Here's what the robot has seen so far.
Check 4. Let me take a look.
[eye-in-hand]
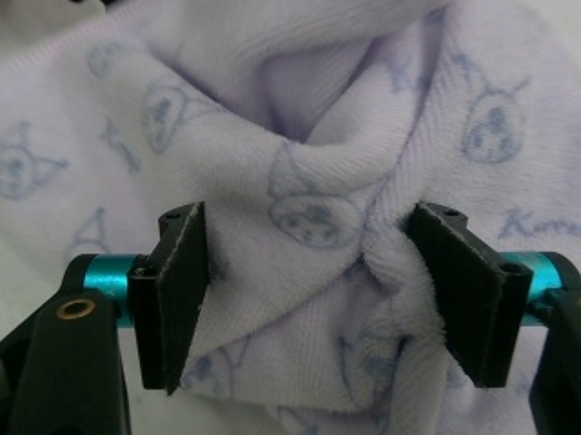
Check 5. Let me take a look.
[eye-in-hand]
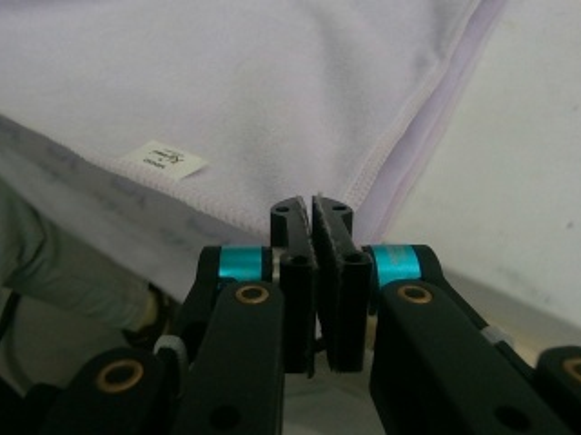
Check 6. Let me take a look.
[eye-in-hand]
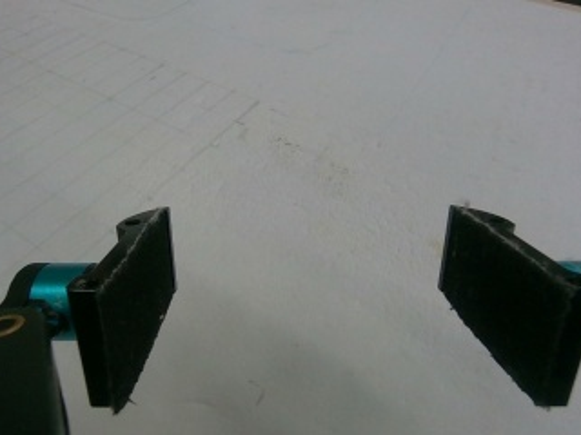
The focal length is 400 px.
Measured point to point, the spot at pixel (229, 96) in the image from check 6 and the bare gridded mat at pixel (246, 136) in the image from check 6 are 40 mm apart.
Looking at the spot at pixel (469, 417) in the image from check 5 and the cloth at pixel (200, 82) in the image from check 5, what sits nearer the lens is the spot at pixel (469, 417) in the image from check 5.
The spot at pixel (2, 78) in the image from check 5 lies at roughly 201 mm from the camera.
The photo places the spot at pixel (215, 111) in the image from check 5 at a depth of 192 mm.
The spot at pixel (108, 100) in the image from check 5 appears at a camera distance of 195 mm.
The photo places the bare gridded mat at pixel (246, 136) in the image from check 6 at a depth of 217 mm.
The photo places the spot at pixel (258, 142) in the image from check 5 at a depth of 176 mm.
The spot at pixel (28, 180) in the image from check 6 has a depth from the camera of 188 mm.
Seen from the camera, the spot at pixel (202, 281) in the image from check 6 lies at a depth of 158 mm.
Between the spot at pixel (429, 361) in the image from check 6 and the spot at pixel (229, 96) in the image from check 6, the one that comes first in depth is the spot at pixel (429, 361) in the image from check 6.
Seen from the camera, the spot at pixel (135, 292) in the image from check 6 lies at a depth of 77 mm.
